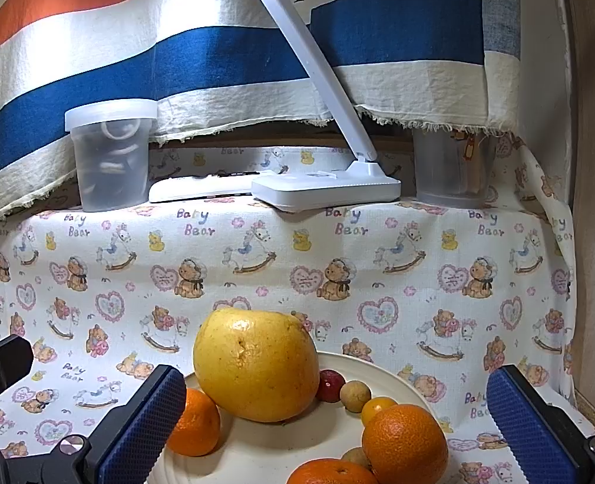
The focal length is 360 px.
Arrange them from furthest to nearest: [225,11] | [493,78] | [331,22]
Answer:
[225,11] → [331,22] → [493,78]

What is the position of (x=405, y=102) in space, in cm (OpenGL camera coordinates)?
(8.4, 11.3, -26.7)

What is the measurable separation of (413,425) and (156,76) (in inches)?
15.18

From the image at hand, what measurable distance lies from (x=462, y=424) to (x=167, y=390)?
0.276 m

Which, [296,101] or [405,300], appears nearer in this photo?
[405,300]

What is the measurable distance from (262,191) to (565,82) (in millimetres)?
332

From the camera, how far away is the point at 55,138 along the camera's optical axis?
32.0cm

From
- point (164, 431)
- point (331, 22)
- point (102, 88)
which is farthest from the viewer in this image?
point (102, 88)

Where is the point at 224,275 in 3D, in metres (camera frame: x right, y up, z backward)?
(-0.066, -0.029, -0.319)

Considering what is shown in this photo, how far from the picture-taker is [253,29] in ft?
1.127

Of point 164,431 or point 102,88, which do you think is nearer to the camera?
point 164,431

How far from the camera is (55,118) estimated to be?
31.2 cm

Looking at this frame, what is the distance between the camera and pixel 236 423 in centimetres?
23.5

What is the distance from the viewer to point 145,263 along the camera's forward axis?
318 millimetres

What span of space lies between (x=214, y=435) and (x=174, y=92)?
0.311 metres

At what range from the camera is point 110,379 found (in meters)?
0.291

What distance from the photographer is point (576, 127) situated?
27.0 centimetres

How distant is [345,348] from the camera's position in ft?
1.037

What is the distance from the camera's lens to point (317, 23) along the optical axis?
0.955 ft

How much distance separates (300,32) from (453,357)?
0.313 meters

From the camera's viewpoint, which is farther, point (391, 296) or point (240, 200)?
point (240, 200)

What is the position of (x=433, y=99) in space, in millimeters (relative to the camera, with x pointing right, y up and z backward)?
(101, 110, -248)

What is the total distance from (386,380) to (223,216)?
0.193 meters
